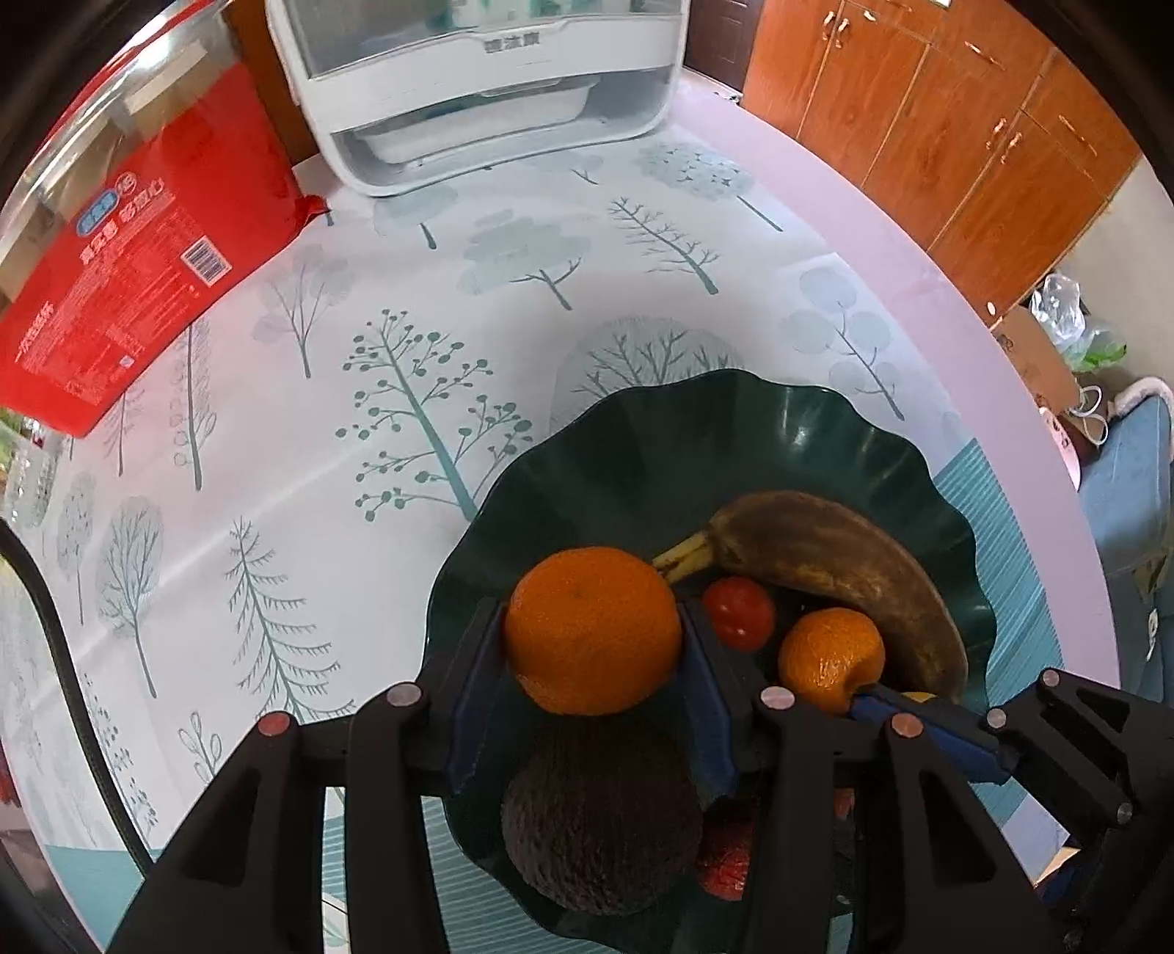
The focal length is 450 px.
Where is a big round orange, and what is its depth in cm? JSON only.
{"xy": [593, 630], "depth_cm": 9.9}
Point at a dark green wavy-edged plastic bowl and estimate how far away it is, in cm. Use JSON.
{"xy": [734, 412], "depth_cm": 16.9}
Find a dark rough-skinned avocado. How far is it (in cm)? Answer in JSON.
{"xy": [599, 815], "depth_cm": 9.6}
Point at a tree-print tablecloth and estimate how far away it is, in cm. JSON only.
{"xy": [309, 456], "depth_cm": 18.6}
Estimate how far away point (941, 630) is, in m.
0.129
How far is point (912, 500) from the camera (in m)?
0.160
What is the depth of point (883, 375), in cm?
20.3
